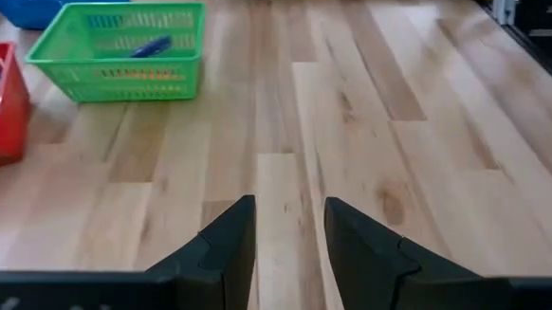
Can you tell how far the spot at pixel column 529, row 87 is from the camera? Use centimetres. Approximately 36.5 centimetres
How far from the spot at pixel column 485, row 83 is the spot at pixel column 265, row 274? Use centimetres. Approximately 33.9 centimetres
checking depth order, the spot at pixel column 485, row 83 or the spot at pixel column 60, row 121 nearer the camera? The spot at pixel column 60, row 121
